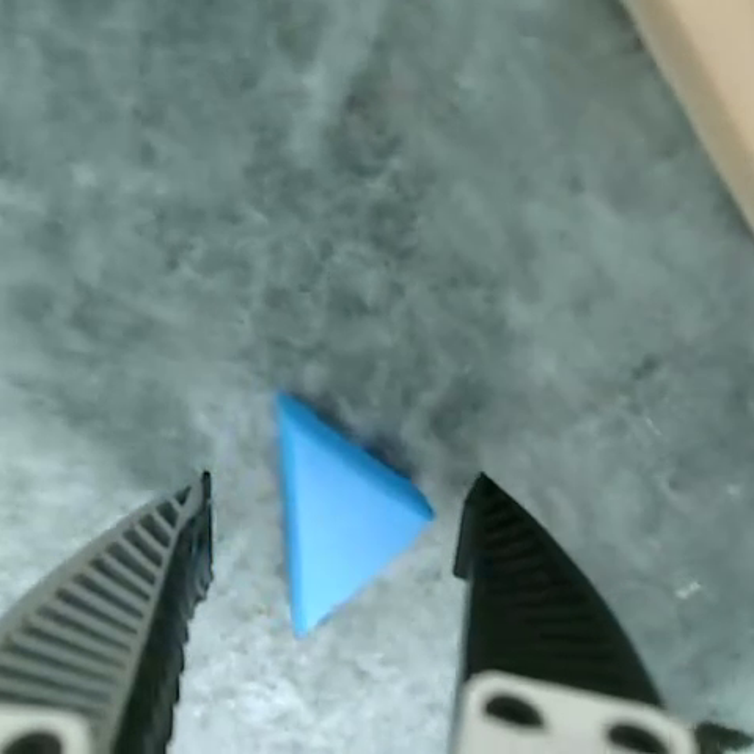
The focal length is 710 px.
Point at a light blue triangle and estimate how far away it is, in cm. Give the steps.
Location: (340, 512)
Opposite edges: (285, 514), (430, 506)
Size in the image = √((430 − 285)² + (514 − 506)²) = 145 px
Physical size ≈ 2.4 cm
Depth = focal length × physical size / size in the image = 710 × 2.4 / 145 = 11.8 cm
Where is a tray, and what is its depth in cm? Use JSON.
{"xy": [734, 93], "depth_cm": 8.9}
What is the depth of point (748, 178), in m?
0.097
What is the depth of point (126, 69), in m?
0.089
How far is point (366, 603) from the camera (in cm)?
13.7
